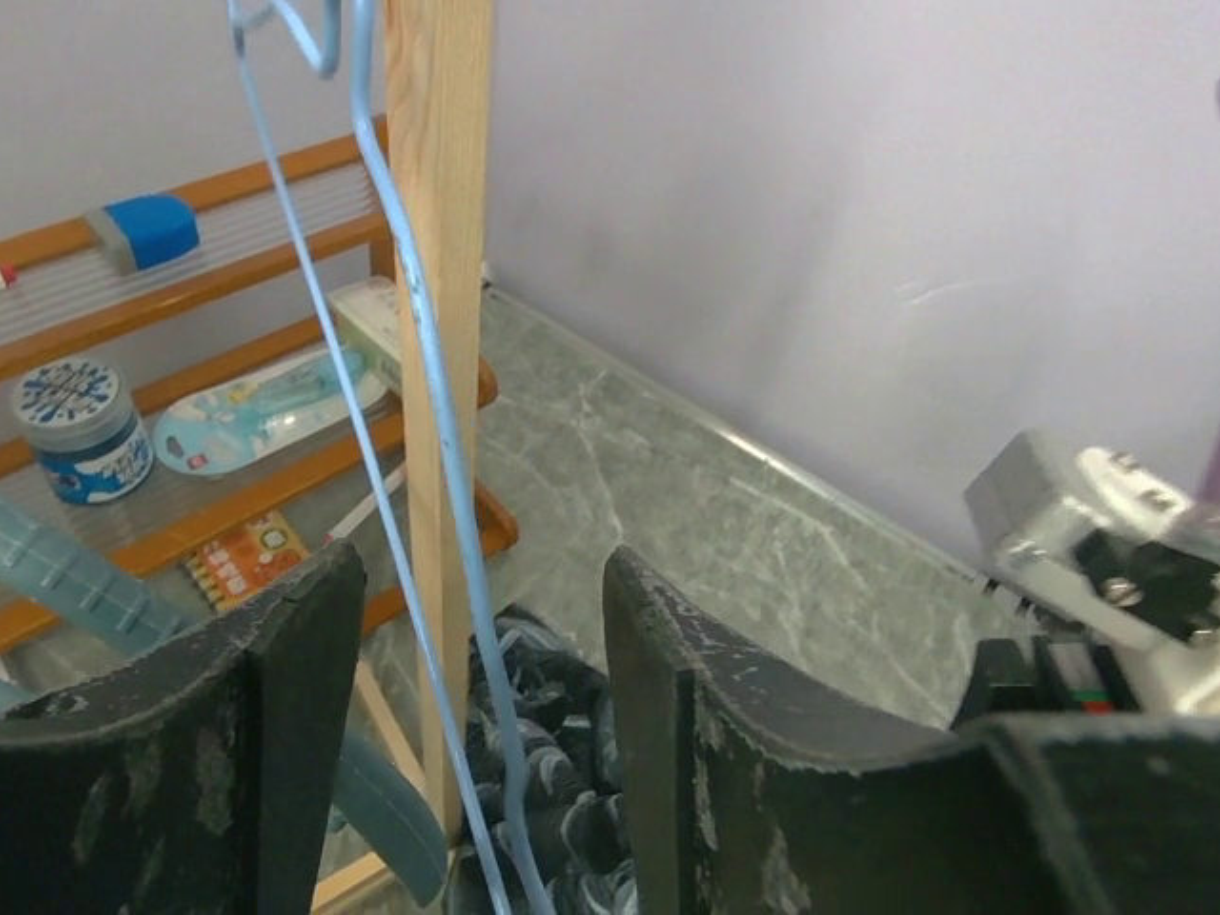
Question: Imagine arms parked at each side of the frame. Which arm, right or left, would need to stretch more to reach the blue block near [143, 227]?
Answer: right

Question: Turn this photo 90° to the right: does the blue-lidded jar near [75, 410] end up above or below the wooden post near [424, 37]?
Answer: above

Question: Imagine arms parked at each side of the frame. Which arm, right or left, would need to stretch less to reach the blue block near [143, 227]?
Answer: left

